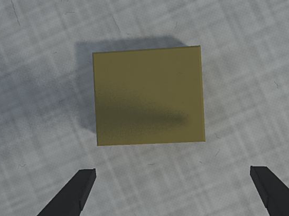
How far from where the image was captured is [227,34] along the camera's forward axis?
20.2 cm

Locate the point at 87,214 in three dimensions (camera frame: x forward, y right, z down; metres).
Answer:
(0.219, -0.040, 0.075)

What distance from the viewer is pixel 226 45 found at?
0.202 m

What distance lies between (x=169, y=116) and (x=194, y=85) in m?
0.024

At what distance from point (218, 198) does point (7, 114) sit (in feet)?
0.525

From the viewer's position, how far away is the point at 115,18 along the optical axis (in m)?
0.214

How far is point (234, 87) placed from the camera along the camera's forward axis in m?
0.201

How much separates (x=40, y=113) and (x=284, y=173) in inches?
6.81

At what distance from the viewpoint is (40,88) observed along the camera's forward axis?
0.731 feet

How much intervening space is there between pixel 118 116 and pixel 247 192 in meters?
0.101

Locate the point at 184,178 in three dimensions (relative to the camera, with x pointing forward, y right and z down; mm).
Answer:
(208, 27, 48)

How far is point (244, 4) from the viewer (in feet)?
0.655

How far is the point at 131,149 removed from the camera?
0.213 metres

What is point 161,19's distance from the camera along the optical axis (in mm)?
209

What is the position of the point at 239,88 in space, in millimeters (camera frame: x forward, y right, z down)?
(201, 63, -13)

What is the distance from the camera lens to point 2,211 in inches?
9.00
